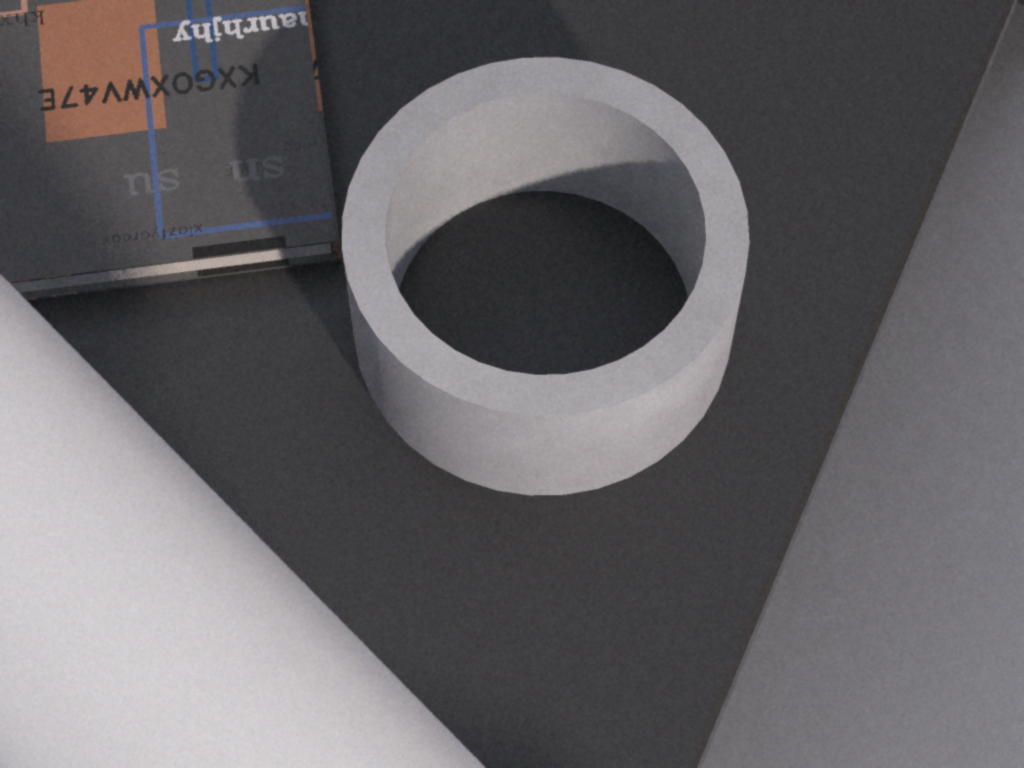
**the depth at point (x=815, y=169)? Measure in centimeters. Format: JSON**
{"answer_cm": 61.7}

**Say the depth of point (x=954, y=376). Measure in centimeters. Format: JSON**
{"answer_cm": 127.7}

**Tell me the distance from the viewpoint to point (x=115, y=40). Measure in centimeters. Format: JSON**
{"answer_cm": 62.0}

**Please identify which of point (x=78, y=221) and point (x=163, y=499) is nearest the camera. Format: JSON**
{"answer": "point (x=163, y=499)"}

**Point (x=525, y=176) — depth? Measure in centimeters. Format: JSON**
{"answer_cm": 60.7}

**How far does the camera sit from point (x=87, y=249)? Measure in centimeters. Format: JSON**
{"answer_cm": 59.3}

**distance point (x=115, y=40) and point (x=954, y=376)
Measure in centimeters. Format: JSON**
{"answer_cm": 74.7}

